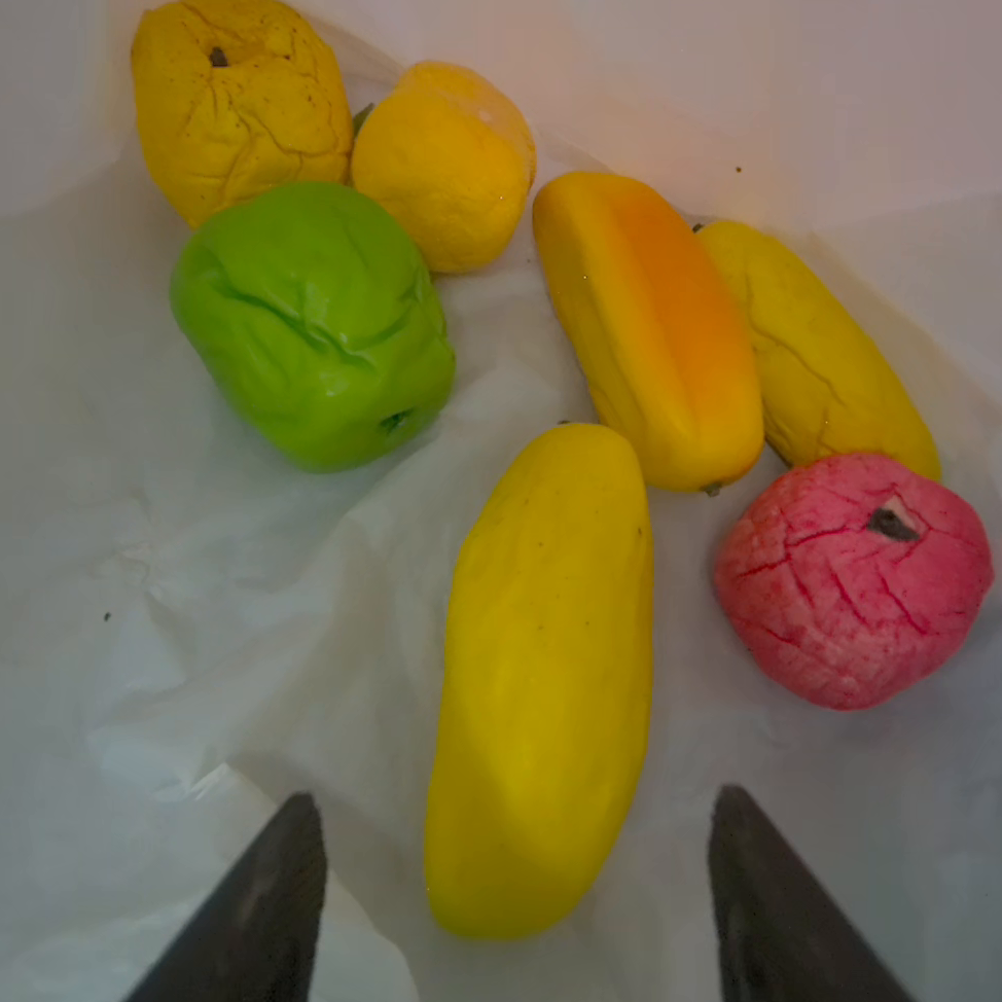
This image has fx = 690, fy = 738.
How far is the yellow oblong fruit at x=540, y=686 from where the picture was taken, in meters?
0.155 meters
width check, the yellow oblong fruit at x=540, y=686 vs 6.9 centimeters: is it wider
no
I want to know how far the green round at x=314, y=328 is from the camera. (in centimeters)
17.9 centimeters
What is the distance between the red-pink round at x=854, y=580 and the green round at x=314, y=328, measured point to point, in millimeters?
155 millimeters
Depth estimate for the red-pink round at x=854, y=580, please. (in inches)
7.3 inches
